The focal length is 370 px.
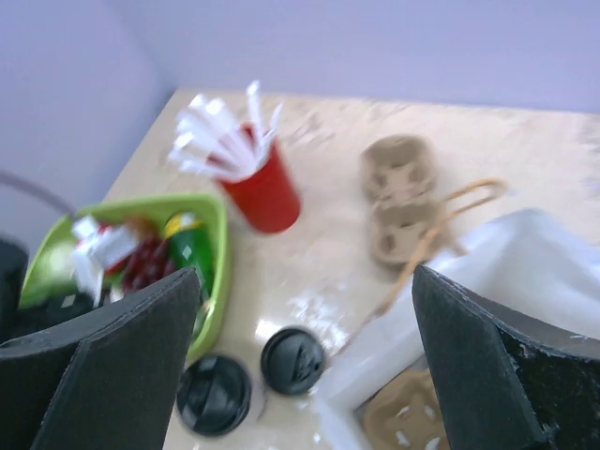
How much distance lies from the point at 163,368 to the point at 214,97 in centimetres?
84.4

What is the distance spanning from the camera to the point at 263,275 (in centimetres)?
59.8

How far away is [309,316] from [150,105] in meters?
0.67

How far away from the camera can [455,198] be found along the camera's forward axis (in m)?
0.58

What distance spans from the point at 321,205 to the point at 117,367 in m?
0.56

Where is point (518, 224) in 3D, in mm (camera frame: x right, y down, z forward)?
(162, -5, 281)

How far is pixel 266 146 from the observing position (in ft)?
1.60

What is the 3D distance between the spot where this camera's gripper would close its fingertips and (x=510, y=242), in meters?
0.22

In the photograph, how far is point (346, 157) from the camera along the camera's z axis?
0.68 meters

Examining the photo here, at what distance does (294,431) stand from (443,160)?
47.5 cm

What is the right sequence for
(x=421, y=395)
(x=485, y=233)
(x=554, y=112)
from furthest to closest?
(x=554, y=112) → (x=421, y=395) → (x=485, y=233)

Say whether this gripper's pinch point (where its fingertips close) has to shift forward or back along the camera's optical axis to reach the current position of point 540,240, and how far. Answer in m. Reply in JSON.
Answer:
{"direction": "forward", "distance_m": 0.128}

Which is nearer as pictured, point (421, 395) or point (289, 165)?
point (421, 395)

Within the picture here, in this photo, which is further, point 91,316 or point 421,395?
point 421,395

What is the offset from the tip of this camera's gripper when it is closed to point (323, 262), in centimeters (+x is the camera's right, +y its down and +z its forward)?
(2.7, 3.1, 43.3)

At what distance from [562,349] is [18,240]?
0.83 m

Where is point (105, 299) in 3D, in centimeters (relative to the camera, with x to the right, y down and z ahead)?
(-20.1, 6.9, 36.5)

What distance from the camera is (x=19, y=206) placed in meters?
0.66

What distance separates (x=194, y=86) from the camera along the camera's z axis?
889 mm

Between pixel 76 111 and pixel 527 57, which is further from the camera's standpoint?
pixel 76 111

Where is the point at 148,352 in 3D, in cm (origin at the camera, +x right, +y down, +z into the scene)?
(-4.4, 3.4, 10.2)

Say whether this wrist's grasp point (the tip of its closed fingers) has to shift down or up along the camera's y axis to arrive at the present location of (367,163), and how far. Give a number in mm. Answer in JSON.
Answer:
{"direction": "up", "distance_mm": 121}

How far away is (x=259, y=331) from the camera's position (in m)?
0.55

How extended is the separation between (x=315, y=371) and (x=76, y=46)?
2.426 ft

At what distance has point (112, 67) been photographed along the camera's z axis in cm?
77.9

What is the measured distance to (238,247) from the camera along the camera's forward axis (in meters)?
0.63

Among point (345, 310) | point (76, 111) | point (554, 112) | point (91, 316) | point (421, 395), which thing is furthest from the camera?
point (76, 111)
